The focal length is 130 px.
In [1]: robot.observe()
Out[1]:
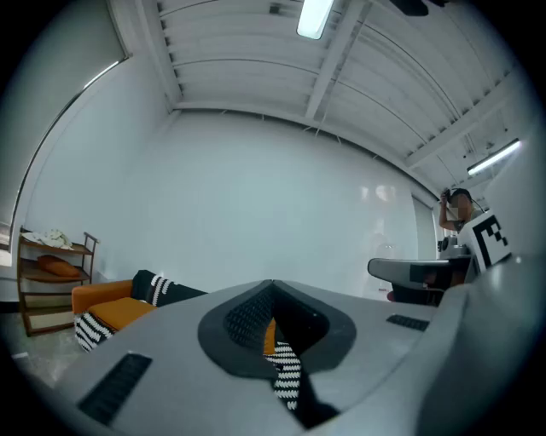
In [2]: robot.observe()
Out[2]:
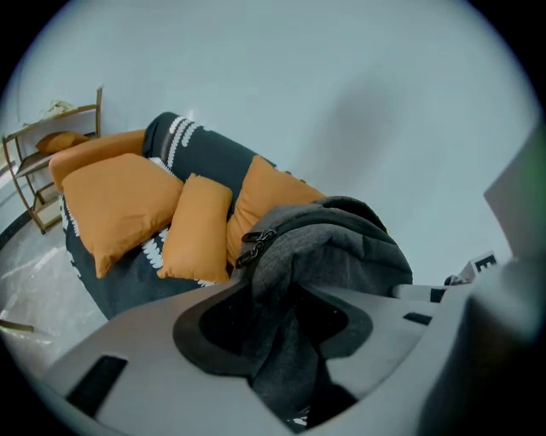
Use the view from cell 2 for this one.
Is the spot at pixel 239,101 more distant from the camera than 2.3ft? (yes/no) no
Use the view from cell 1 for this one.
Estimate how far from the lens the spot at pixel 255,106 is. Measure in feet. about 4.3ft
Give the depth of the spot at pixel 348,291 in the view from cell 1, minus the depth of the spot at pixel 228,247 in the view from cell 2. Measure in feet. 2.4ft
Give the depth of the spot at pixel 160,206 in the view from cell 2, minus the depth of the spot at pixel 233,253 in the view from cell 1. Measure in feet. -2.5ft
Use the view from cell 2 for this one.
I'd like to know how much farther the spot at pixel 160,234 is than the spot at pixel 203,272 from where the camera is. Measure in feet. about 0.2ft
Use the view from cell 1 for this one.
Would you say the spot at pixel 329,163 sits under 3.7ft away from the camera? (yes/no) no
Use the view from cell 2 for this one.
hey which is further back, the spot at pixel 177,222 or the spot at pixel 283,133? the spot at pixel 283,133
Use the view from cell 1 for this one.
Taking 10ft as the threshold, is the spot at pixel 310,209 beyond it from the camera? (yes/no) no
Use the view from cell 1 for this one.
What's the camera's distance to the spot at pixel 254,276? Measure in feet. about 3.4ft
